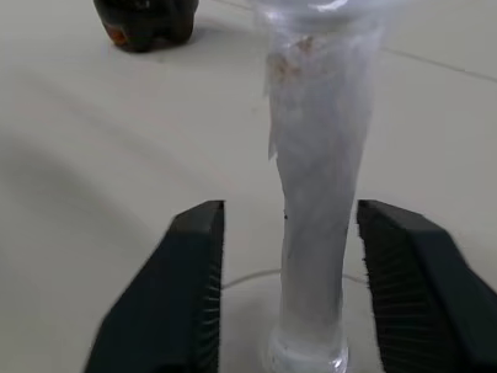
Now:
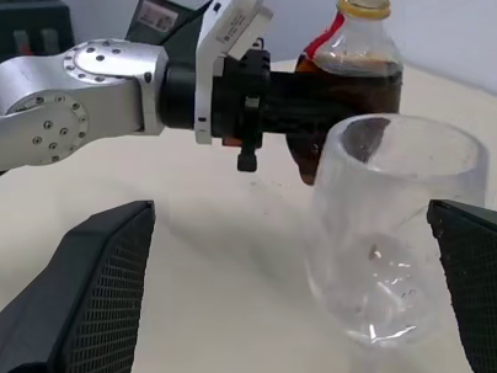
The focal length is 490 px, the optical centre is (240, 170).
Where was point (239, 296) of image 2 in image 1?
[103, 178]
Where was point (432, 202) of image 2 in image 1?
on the gripper
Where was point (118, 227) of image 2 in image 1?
on the gripper
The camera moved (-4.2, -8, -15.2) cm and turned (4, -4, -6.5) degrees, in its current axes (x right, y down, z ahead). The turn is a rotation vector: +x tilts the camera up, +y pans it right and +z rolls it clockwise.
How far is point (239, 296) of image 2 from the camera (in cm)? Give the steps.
In image 1: (103, 178)
Lens distortion: small
With the camera's turn undone = (103, 178) rotated by (-4, 4, 6.5) degrees = (137, 198)
Disparity in x = 137 − 239 = -102 px
Pixels from centre = 137 − 240 = -103 px
Depth = (focal length × move right − pixels from centre × move ahead) / disparity = (490 × (-4.2) − (-103) × (-15.2)) / (-102) = (-2058 − 1565.6) / (-102) = -3623.6 / (-102) = 35.5 cm
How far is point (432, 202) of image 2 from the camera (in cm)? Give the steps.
In image 1: it moves with the camera, so can't triangulate
Estimated depth ≈ 10.8 cm
